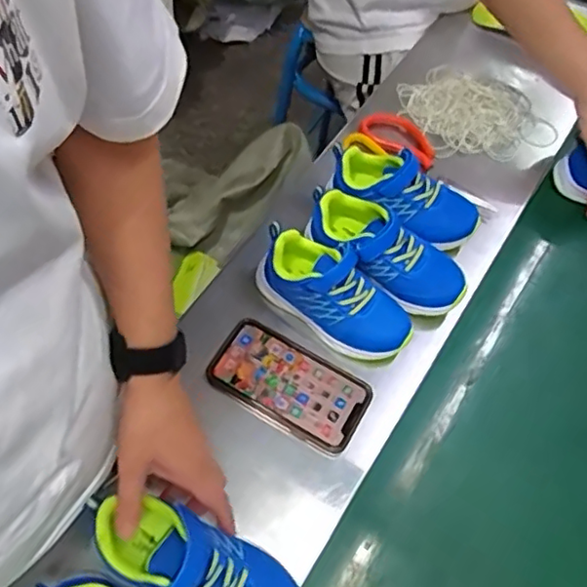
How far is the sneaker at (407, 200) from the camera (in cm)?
66.7
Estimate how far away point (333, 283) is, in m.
0.569
